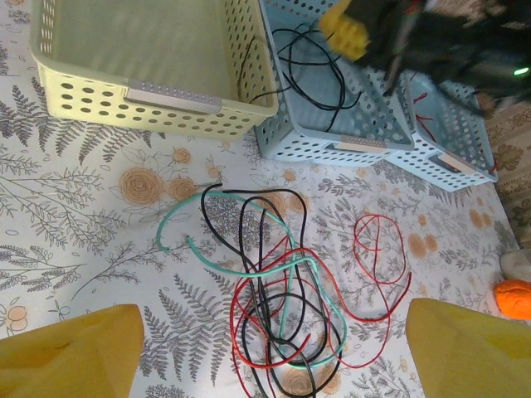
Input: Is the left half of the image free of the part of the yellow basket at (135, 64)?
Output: No
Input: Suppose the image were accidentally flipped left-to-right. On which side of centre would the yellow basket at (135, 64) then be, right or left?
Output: Right
